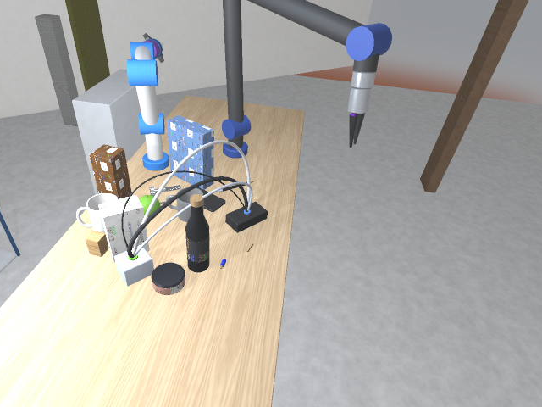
Operator: Less than 2 m from the camera: is that where pixel (232, 74) is? Write 1 for yes and 0 for no.
Robot: 1
Operator: Next: pixel (58, 405) or pixel (106, 223), which is closer to the camera?
Robot: Pixel (58, 405).
Operator: Identify whichever of the box located at (111, 171) and pixel (234, 159) lies farther from the camera.
Robot: Pixel (234, 159).
Operator: From the camera, how far is the bottle located at (197, 236), in m? No need to be exact.
Robot: Approx. 0.9 m.
Operator: What's the camera depth reading for pixel (376, 347), in m? No need to be exact.
Robot: Approx. 1.8 m.
Operator: I need to know which of pixel (3, 208) and pixel (378, 327) is farther from the camera.
Robot: Pixel (3, 208).
Operator: How far is the bottle located at (197, 236) to pixel (232, 74), in m? No need to be exact.
Robot: Approx. 0.7 m.
